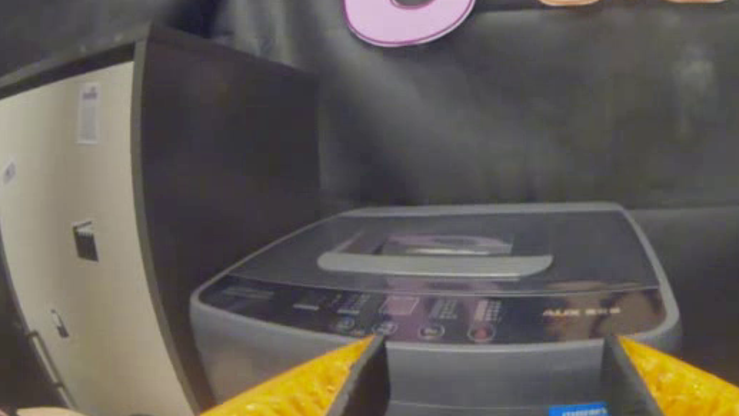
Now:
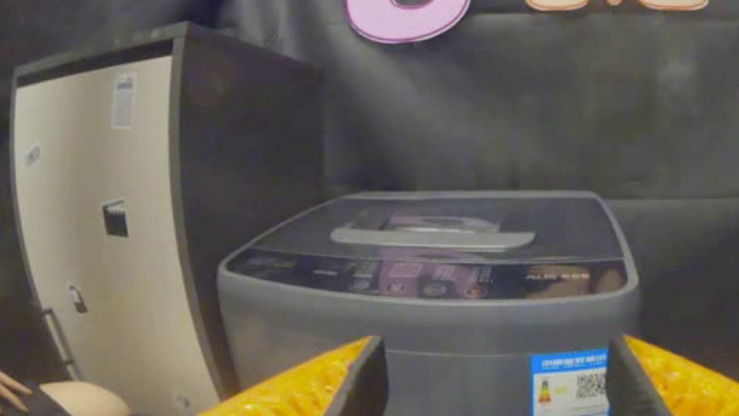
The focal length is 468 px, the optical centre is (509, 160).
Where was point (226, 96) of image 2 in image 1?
[199, 105]
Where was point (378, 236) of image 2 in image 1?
[371, 262]
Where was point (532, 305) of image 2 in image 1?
[550, 348]
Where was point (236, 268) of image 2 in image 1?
[209, 299]
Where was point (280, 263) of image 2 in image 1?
[258, 294]
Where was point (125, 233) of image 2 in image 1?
[95, 257]
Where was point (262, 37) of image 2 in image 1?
[257, 45]
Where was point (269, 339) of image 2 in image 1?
[252, 368]
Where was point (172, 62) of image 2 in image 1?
[134, 68]
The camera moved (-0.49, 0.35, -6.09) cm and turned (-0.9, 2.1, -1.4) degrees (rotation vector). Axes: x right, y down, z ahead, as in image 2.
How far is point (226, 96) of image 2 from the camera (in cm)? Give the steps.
In image 1: (199, 105)
Lens distortion: too large to triangulate
Depth by eye ≈ 38.1 cm
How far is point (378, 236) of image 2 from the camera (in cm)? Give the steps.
In image 1: (371, 262)
Lens distortion: too large to triangulate
Depth by eye ≈ 44.9 cm
